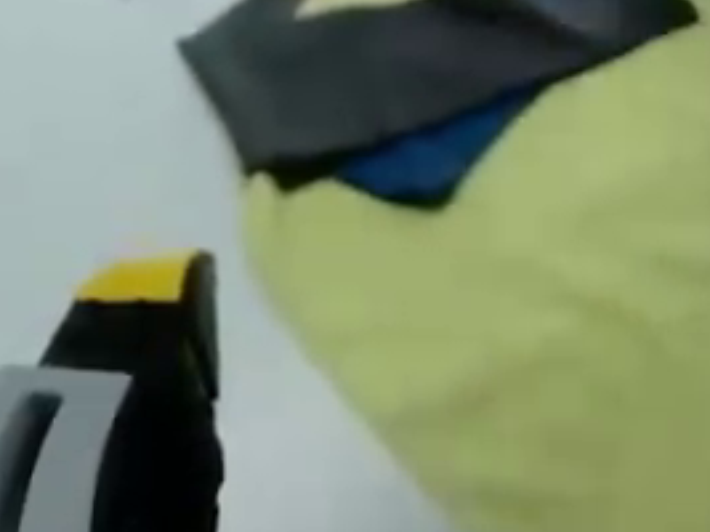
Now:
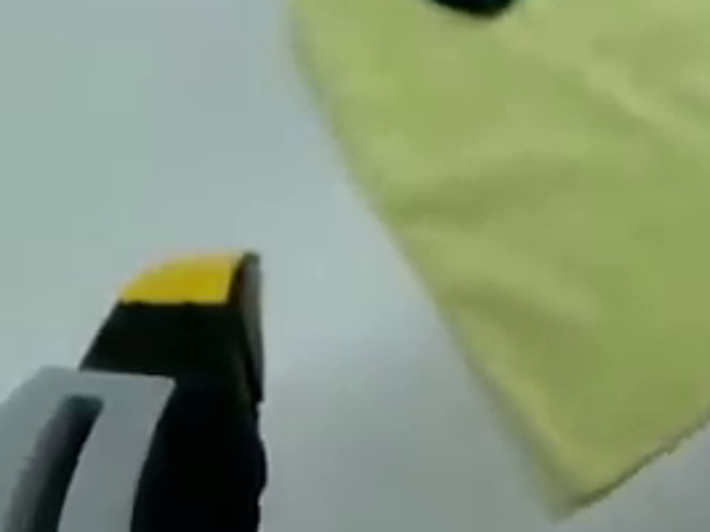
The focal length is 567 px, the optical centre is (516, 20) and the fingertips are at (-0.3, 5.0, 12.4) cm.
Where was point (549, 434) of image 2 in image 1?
out of view
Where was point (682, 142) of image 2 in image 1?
[647, 307]
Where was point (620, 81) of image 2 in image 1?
[576, 256]
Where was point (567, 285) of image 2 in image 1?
[561, 471]
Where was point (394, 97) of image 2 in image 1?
[360, 314]
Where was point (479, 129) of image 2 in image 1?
[446, 332]
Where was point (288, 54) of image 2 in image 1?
[248, 277]
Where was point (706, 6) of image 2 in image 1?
[648, 154]
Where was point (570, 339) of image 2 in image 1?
[573, 512]
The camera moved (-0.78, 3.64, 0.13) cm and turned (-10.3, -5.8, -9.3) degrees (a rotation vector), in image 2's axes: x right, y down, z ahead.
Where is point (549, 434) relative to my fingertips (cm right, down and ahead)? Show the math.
Match in image 1: out of view, so can't triangulate
Depth ≈ 12.6 cm
Right of the camera ≈ 0.9 cm
Down from the camera ≈ 11.5 cm
From the fingertips = (right, down, depth) - fingertips = (0.9, 11.5, 12.6) - (-0.3, 5.0, 12.4) = (1.2, 6.5, 0.2) cm
Between the fingers? no
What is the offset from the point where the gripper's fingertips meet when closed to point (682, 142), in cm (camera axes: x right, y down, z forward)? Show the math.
Match in image 1: (647, 307)
Lens distortion: too large to triangulate
Depth ≈ 20.5 cm
Right of the camera ≈ 6.3 cm
Down from the camera ≈ 4.6 cm
From the fingertips = (right, down, depth) - fingertips = (6.3, 4.6, 20.5) - (-0.3, 5.0, 12.4) = (6.6, -0.4, 8.1) cm
Between the fingers? no
